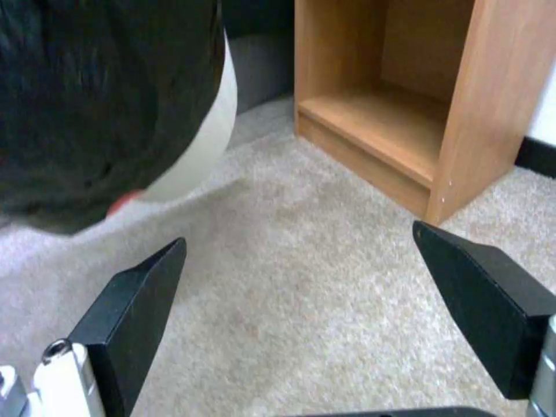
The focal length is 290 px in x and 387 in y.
Q: How much farther off is the spot at pixel (352,112) than the spot at pixel (37,338) in centimetres? No need to be exact. Use a full sentence.
A: The front-to-back separation from the spot at pixel (37,338) back to the spot at pixel (352,112) is 31 centimeters.
Q: What depth would a depth sensor at the camera report for the spot at pixel (282,258) in centimetres? No need to be exact. Use a full sentence.
A: From where the picture was taken, the spot at pixel (282,258) is about 45 centimeters away.
Q: Tell me how much more distant the spot at pixel (257,97) is than the spot at pixel (296,282). Answer in centimetres. No need to be exact. Use a full sentence.
A: The extra depth of the spot at pixel (257,97) over the spot at pixel (296,282) is 47 centimeters.
Q: Which one is farther, camera-wise: the spot at pixel (463,309) or the spot at pixel (106,61)? Use a full sentence.
A: Checking the spot at pixel (463,309) against the spot at pixel (106,61), the farther from the camera turns out to be the spot at pixel (106,61).
Q: Checking: how far is the spot at pixel (257,97) from the spot at pixel (106,61) in centimetres? No need to be exact. Use a full sentence.
A: The 3D distance between the spot at pixel (257,97) and the spot at pixel (106,61) comes to 76 centimeters.
